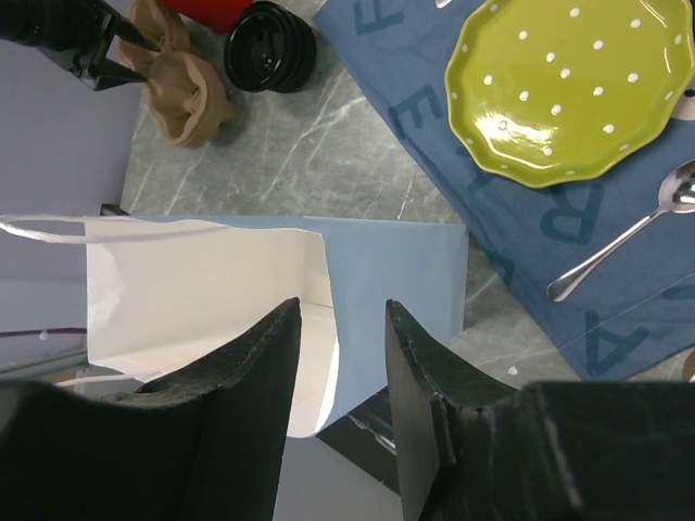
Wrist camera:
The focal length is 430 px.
Weighing the spot at pixel [88, 169] against the spot at pixel [551, 220] for camera distance, the nearer is the spot at pixel [551, 220].
From the lens, the spot at pixel [440, 179] is about 44.5 centimetres away.
The spot at pixel [226, 291] has a depth from the camera of 41.2 centimetres.
The 3D distance between the spot at pixel [88, 169] and the spot at pixel [187, 483] comes to 79.7 centimetres.
In terms of distance to the camera, between the spot at pixel [158, 64] and the spot at pixel [187, 483] the larger belongs to the spot at pixel [158, 64].
